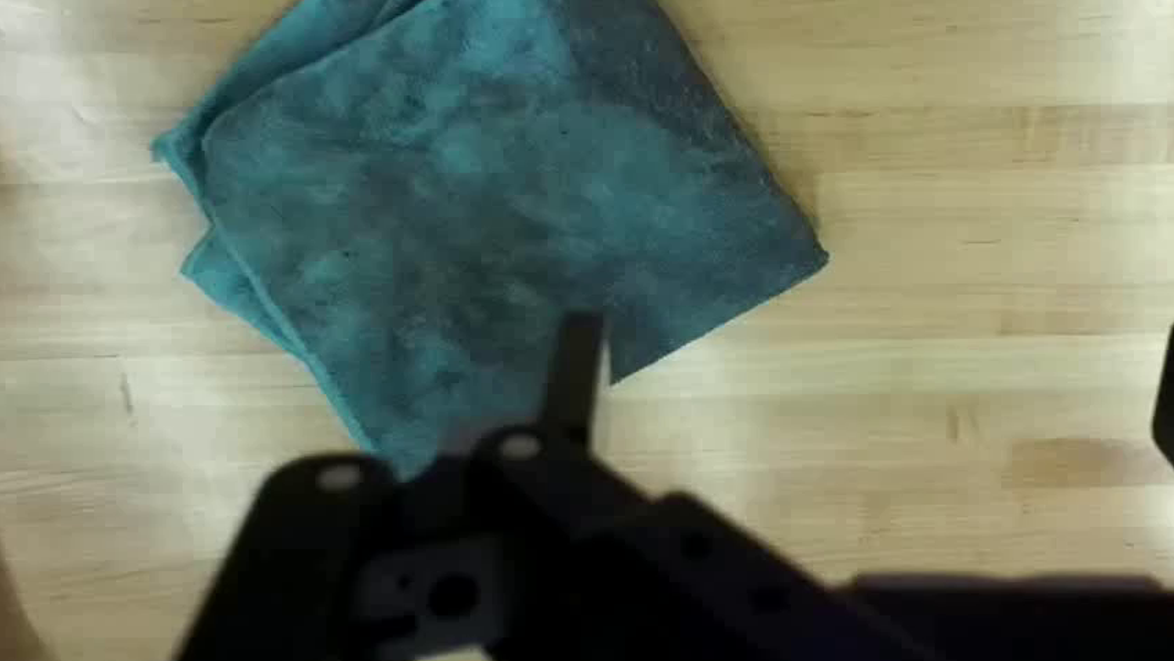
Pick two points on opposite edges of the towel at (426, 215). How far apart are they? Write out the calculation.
True span ≈ 21.1 cm
Edge pixels: (260, 330), (682, 40)
Apparent span = √((682 - 260)² + (330 - 40)²) = 512 px
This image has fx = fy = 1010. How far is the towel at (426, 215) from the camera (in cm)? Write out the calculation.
Distance = focal length · true span / apparent span = 1010 · 21.1 / 512 = 41.6 cm
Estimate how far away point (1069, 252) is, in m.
0.45
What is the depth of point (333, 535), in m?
0.10
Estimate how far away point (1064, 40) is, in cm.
41.6
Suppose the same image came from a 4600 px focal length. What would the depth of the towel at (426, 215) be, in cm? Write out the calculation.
Distance = focal length · true span / apparent span = 4600 · 21.1 / 512 = 189.6 cm
